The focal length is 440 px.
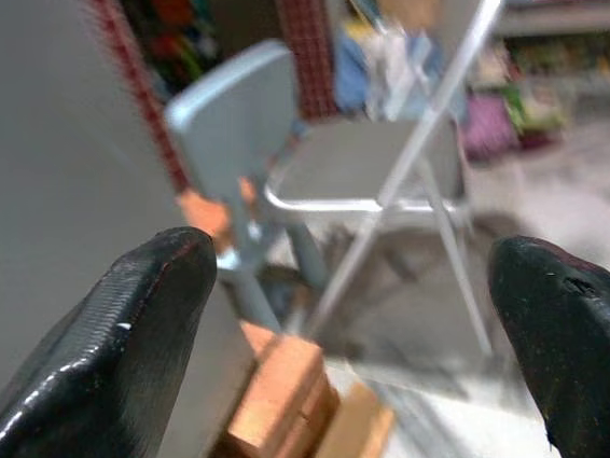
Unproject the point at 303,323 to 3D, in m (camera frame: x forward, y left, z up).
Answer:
(1.080, 0.003, -0.233)

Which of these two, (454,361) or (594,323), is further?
(454,361)

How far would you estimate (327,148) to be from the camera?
934 mm

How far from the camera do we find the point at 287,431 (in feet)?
2.413

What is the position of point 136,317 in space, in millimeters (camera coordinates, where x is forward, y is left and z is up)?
(66, 25, -13)

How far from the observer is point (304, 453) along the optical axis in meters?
0.780

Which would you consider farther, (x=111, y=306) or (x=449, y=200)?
(x=449, y=200)

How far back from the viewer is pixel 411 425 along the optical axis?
833 mm

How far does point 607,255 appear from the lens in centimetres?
103.4

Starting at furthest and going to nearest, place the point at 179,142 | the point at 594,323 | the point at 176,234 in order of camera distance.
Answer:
the point at 179,142 → the point at 176,234 → the point at 594,323

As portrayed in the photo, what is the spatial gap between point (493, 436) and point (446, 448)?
0.285ft

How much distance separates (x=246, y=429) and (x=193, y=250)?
70.0 cm

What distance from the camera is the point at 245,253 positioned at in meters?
0.896

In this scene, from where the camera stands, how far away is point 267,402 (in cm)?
73.5

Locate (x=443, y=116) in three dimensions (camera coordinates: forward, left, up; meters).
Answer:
(0.618, -0.198, 0.160)

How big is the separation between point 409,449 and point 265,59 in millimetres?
774

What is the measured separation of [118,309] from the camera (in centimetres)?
6.5

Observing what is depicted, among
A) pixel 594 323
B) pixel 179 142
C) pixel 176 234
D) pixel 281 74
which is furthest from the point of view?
pixel 281 74

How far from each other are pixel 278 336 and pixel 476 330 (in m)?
0.394

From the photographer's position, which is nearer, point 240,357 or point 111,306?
point 111,306

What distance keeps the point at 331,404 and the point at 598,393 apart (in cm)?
84.4

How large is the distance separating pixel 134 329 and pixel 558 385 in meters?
0.069

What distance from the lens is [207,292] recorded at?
0.098 metres
